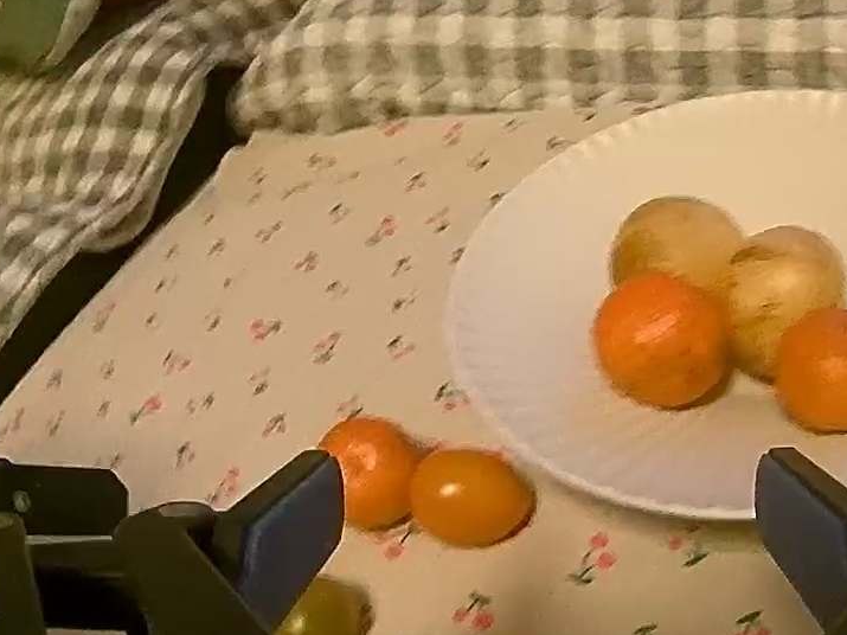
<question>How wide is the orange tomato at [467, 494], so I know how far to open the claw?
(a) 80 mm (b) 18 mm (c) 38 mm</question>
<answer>c</answer>
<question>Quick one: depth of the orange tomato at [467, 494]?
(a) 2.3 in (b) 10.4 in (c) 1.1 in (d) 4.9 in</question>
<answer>b</answer>
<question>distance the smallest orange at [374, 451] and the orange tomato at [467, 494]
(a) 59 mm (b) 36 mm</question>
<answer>b</answer>
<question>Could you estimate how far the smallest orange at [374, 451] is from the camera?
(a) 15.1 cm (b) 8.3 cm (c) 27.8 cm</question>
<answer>c</answer>
